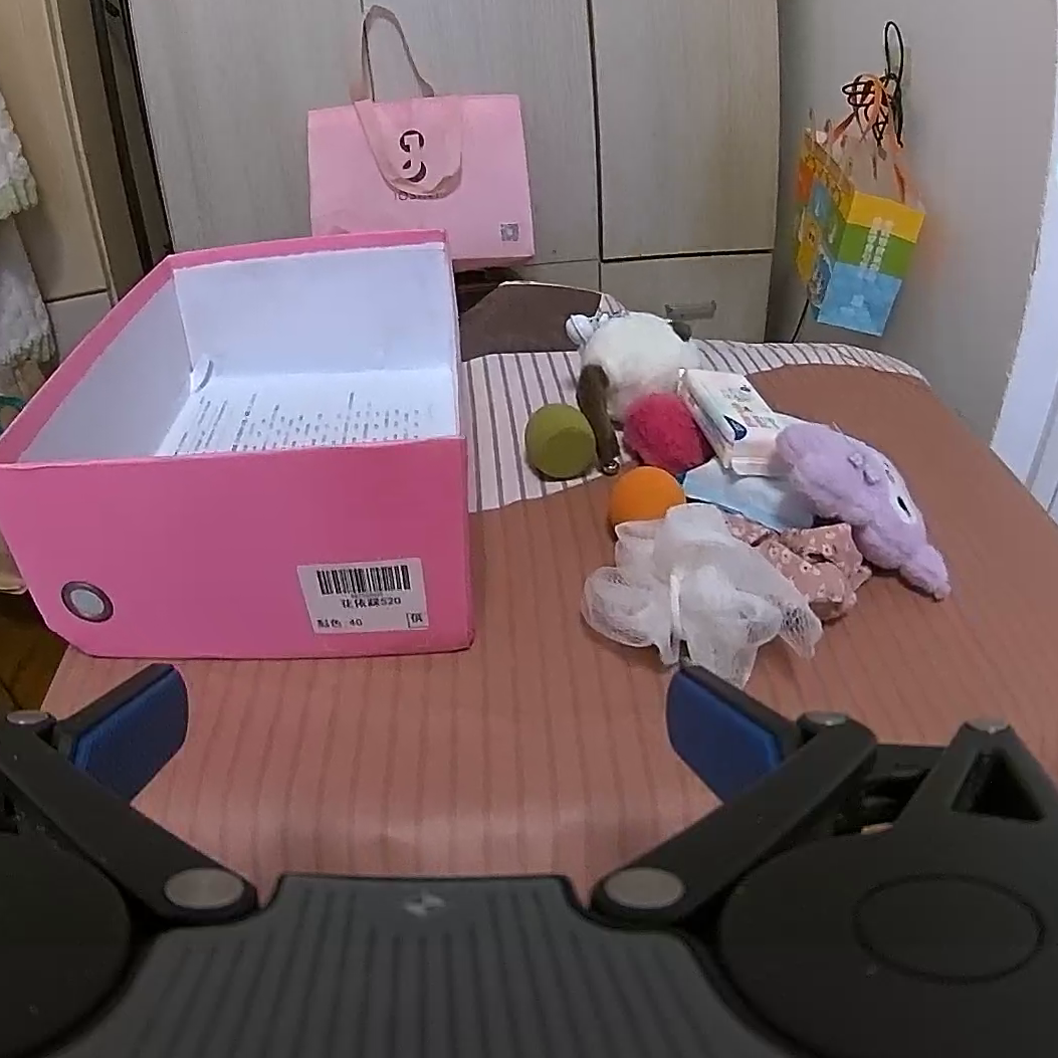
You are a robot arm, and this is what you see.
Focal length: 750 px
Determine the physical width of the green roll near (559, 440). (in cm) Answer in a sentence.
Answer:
My estimate is 3.9 cm.
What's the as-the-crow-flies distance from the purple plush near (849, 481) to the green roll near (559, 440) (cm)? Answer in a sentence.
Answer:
My estimate is 16.0 cm.
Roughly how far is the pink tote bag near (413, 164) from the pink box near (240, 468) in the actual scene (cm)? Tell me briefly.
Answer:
Roughly 85.8 cm.
